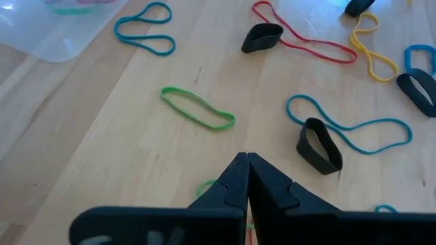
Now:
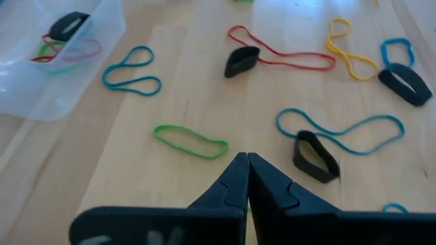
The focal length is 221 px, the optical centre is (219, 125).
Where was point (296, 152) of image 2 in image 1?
[302, 139]
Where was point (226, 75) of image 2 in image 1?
[243, 50]
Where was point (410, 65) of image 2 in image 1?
[431, 74]
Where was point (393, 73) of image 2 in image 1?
[412, 79]
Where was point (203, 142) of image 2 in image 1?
[209, 112]
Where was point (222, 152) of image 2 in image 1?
[227, 125]
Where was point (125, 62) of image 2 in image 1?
[140, 16]
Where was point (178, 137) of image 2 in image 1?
[185, 103]
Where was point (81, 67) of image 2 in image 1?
[94, 13]
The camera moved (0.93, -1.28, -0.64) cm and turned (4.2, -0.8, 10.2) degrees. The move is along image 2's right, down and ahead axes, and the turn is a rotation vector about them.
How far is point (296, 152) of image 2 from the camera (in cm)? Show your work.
Same point in image 1: (302, 139)
Lens distortion: small
With the camera's turn undone = (302, 139) rotated by (-4.2, 0.8, -10.2) degrees = (309, 140)
Shift in x = 309 − 296 = 13 px
Pixels from centre = 309 − 219 = 90 px
Depth = (focal length × move right − pixels from centre × move ahead) / shift = (221 × 0.93 − 90 × (-0.64)) / 13 = (205.53 − (-57.6)) / 13 = 263.13 / 13 = 20.2 cm
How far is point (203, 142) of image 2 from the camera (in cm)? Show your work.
Same point in image 1: (209, 112)
Lens distortion: small
With the camera's turn undone = (209, 112) rotated by (-4.2, 0.8, -10.2) degrees = (211, 130)
Shift in y = 130 − 142 = -12 px
Pixels from centre = 130 − 125 = 5 px
Depth = (focal length × move down − pixels from centre × move ahead) / shift = (221 × (-1.28) − 5 × (-0.64)) / (-12) = (-282.88 − (-3.2)) / (-12) = -279.68 / (-12) = 23.3 cm
